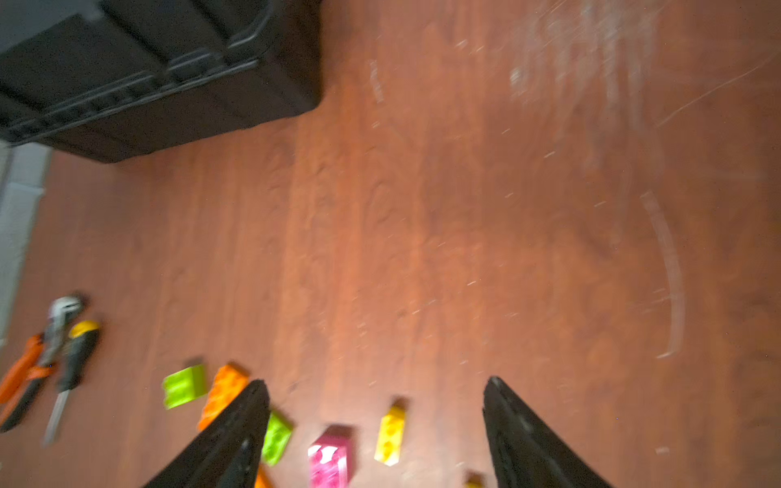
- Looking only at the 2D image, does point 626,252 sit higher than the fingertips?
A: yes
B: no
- A
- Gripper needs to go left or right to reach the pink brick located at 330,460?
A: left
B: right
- A
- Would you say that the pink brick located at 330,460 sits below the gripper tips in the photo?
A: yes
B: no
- A
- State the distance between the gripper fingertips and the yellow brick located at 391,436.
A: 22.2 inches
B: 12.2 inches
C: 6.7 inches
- C
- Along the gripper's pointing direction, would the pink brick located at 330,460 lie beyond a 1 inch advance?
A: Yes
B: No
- A
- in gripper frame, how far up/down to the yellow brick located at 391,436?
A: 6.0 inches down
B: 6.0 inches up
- A
